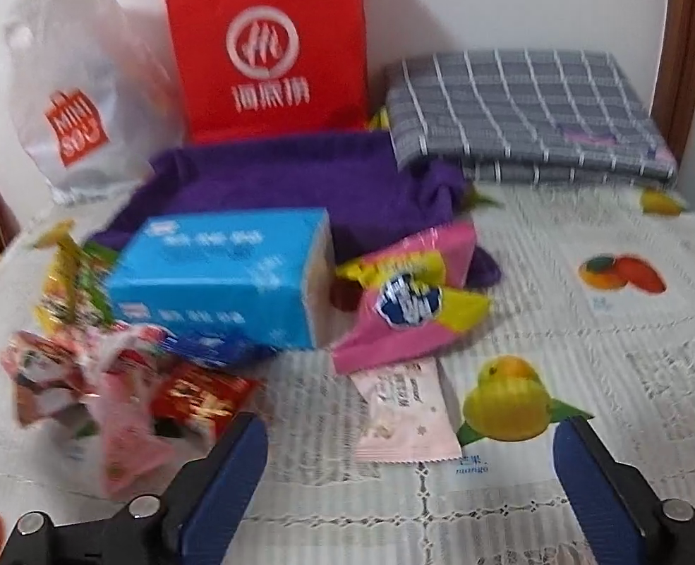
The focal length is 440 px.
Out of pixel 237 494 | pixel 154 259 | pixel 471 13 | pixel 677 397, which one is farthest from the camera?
pixel 471 13

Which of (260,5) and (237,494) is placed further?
(260,5)

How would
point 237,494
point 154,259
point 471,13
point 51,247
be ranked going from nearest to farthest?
1. point 237,494
2. point 154,259
3. point 51,247
4. point 471,13

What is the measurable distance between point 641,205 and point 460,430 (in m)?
0.35

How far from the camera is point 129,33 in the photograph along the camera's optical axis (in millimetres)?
439

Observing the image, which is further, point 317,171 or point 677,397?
point 317,171

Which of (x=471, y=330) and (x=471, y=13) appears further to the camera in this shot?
(x=471, y=13)

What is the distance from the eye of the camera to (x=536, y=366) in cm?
24.9

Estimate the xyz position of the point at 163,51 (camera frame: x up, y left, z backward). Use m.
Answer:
(0.337, 0.281, -0.533)

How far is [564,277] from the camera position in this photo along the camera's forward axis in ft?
1.01

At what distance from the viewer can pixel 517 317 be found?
28.3 cm

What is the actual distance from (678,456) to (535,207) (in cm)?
27.9

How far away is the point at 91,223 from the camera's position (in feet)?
1.56

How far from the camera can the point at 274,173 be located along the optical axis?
49.0 centimetres

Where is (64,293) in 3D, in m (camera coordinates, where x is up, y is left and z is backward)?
(-0.006, 0.247, -0.318)

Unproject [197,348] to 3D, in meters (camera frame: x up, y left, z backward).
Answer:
(-0.039, 0.092, -0.252)

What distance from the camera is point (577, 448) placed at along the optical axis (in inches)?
3.49

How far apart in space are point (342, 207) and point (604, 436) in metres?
0.30

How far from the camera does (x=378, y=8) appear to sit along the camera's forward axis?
49.8cm

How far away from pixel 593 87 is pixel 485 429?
0.49 metres

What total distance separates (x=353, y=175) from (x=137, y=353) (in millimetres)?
296

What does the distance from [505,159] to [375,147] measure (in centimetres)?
14.9

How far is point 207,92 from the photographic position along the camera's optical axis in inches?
18.79
